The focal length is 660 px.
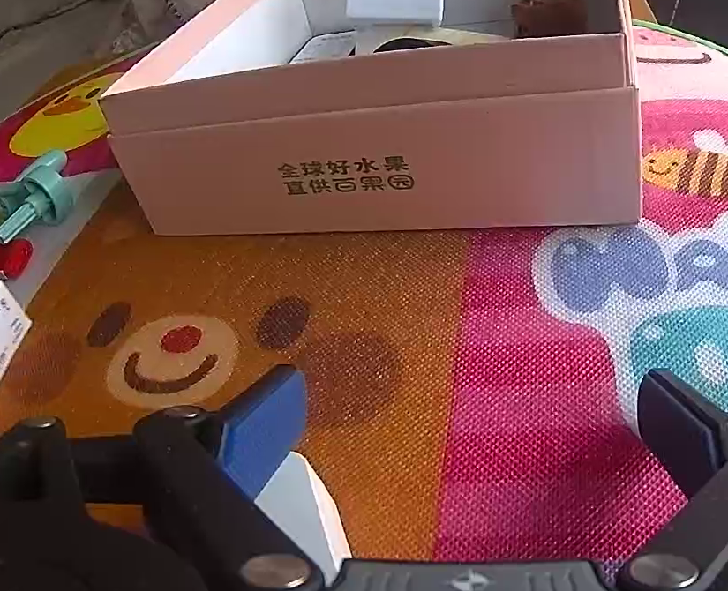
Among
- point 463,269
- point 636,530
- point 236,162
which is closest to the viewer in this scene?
point 636,530

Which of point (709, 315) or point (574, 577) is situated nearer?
point (574, 577)

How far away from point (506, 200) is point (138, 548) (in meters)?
0.18

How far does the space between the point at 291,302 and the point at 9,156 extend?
0.31 meters

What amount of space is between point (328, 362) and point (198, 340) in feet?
0.17

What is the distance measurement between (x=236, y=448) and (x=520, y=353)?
9.9 centimetres

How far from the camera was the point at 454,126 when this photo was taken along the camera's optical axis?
199 millimetres

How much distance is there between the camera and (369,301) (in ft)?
0.71

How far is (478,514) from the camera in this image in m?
0.15

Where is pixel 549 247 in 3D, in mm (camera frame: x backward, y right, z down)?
(-211, 61, -15)

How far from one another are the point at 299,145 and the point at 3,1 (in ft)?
4.73

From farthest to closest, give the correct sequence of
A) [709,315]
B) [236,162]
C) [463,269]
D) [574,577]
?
[236,162] > [463,269] > [709,315] > [574,577]

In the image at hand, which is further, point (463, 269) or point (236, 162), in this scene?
point (236, 162)

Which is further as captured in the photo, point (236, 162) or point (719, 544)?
point (236, 162)

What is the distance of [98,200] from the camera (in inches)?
12.77

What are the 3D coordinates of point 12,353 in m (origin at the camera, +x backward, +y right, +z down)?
(-0.247, -0.147, 0.027)

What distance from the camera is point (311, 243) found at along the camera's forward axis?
0.812ft

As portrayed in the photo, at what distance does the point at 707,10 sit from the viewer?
895mm

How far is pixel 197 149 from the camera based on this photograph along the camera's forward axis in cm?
23.6

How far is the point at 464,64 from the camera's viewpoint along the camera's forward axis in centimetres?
18.5

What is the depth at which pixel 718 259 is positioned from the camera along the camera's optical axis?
18.3 centimetres

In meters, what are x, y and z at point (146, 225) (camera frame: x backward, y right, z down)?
(-0.291, -0.101, -0.030)
